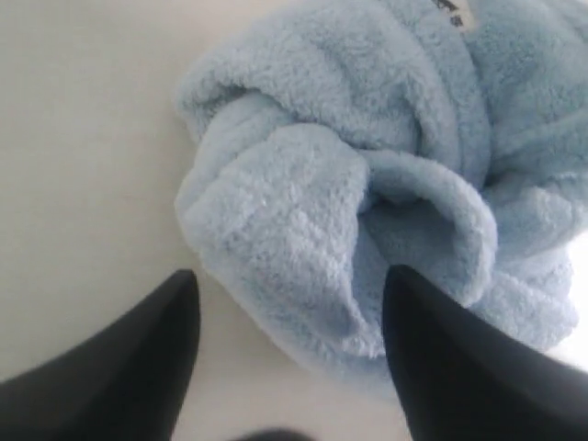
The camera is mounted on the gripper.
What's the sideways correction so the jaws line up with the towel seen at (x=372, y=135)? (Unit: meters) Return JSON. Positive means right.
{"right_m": 0.026}
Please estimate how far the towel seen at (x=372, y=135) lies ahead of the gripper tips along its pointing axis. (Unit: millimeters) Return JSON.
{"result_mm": 54}
